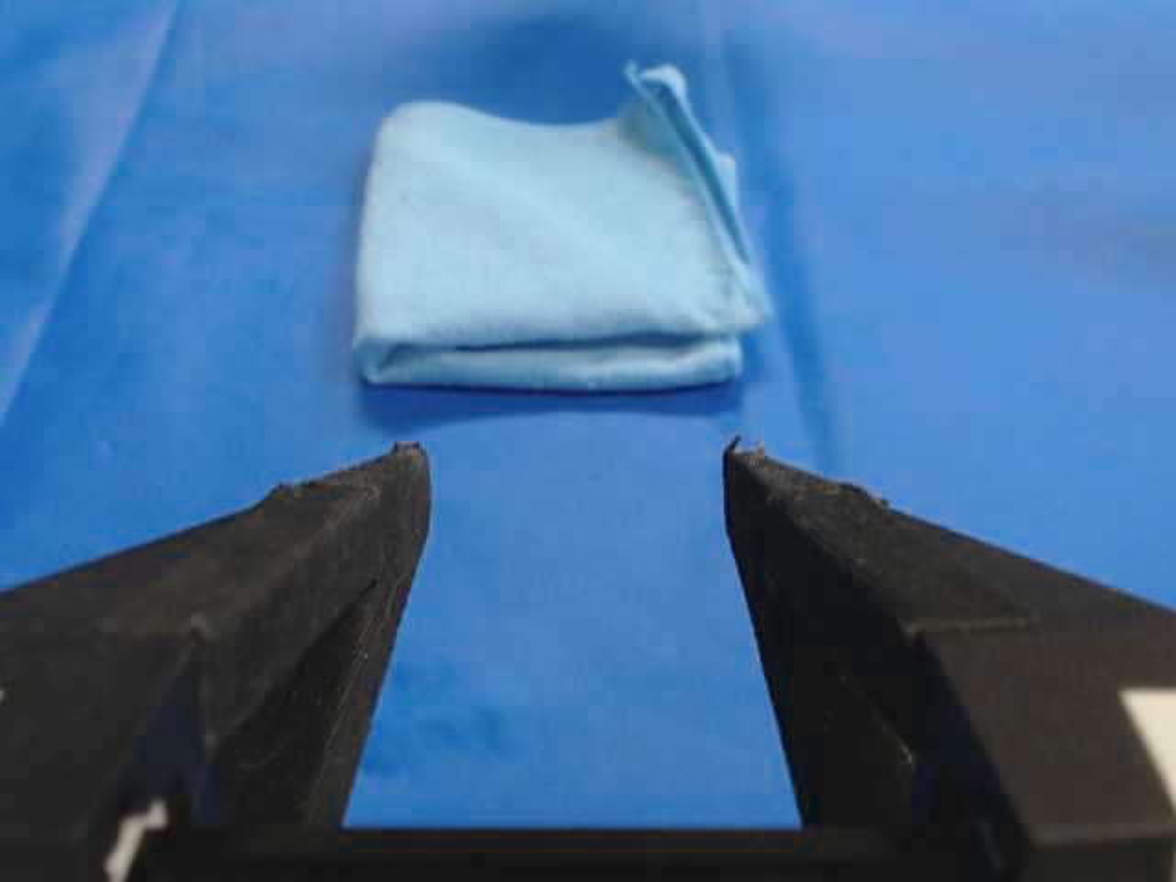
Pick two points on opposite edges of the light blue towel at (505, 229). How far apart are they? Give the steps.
True size ≈ 14.8 cm
Endpoints: (361, 229), (741, 229)
Apparent size = 741 − 361 = 380 px
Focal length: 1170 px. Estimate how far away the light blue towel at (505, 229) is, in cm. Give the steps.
Distance from the camera = focal length × true size / apparent size = 1170 × 14.8 / 380 = 45.6 cm
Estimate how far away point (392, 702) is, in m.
0.33
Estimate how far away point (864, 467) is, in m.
0.39
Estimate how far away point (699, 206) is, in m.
0.46
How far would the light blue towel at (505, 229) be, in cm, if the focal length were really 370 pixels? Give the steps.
Distance from the camera = focal length × true size / apparent size = 370 × 14.8 / 380 = 14.4 cm
